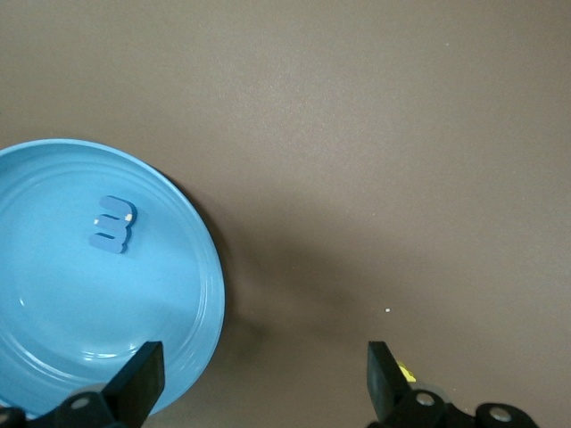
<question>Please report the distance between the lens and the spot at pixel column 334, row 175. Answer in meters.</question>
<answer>It's about 0.236 m away.</answer>
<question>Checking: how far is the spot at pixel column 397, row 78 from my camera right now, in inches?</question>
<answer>Close to 8.9 in.</answer>
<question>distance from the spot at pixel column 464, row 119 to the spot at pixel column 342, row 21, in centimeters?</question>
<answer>Roughly 10.3 cm.</answer>
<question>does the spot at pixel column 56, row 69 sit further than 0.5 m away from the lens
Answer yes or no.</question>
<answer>no</answer>
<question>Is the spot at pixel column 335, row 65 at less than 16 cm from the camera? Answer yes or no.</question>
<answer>no</answer>
